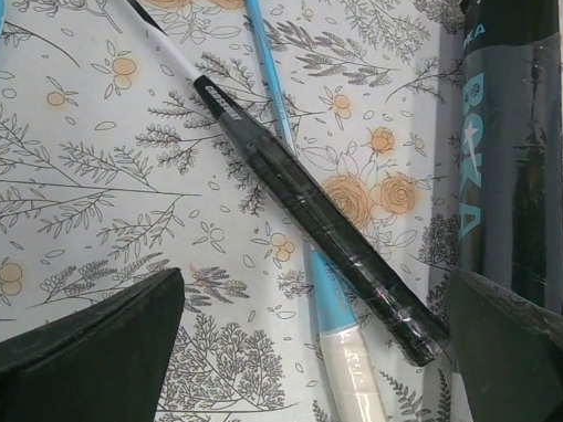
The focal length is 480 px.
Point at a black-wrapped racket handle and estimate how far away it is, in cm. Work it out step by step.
Position in the image: (416, 328)
Endpoints: (204, 76), (437, 355)
Apparent size = sqrt((437 - 204)**2 + (355 - 76)**2) = 363 px
Physical size ~ 20.5 cm
Distance from the camera = focal length * physical size / apparent size = 480 * 20.5 / 363 = 27.1 cm
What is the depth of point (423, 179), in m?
0.34
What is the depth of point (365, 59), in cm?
33.9
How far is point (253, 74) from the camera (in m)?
0.31
